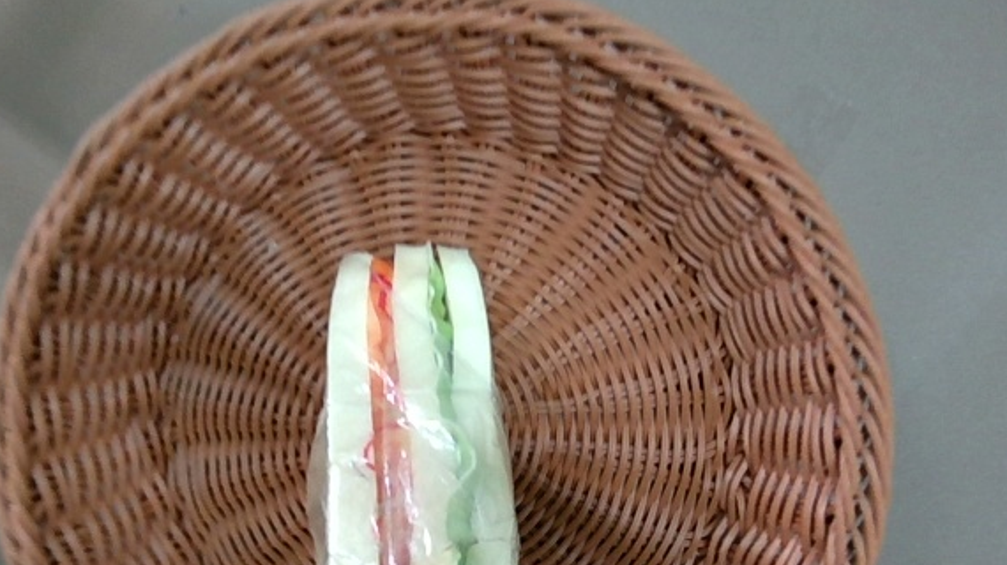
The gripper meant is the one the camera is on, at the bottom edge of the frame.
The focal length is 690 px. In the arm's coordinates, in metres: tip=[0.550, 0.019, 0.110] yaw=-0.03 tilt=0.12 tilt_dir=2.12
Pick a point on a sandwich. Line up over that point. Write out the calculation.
Sandwich: pixel (421, 497)
Going straight down, the gripper lands at: (444, 547)
Offset right in the image: about -0.007 m
Offset up in the image: about 0.010 m
Image right, in the arm's axes = (cos(yaw), sin(yaw)) = (cos(-0.03), sin(-0.03)) = (1.000, -0.030)
Image up, in the arm's axes = (-sin(yaw), cos(yaw)) = (0.030, 1.000)
Move = offset right * image right + offset up * image up = -0.007 * (1.000, -0.030) + 0.010 * (0.030, 1.000) = (-0.007, 0.010) m
Goal = tip + move = (0.550, 0.019) + (-0.007, 0.010) = (0.543, 0.029) m
Distance to move = sqrt((-0.007)^2 + 0.010^2) = 0.012 m
Lined up to begin with (within 0.02 m)? 0.012 < 0.02, so yes
